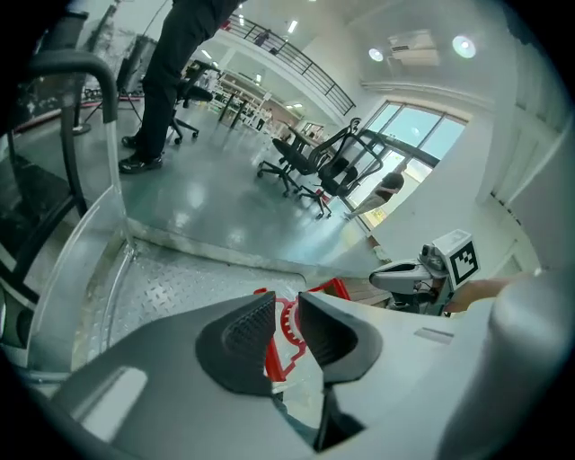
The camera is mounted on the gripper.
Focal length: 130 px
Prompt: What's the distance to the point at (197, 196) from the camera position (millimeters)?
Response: 722 mm

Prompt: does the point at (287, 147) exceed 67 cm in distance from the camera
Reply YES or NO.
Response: YES

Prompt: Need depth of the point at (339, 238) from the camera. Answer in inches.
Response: 68.6 in

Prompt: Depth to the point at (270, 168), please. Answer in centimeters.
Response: 182.1 cm

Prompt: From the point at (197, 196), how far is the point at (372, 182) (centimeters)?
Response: 456.4 cm

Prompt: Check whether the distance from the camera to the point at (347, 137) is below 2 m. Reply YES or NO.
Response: YES

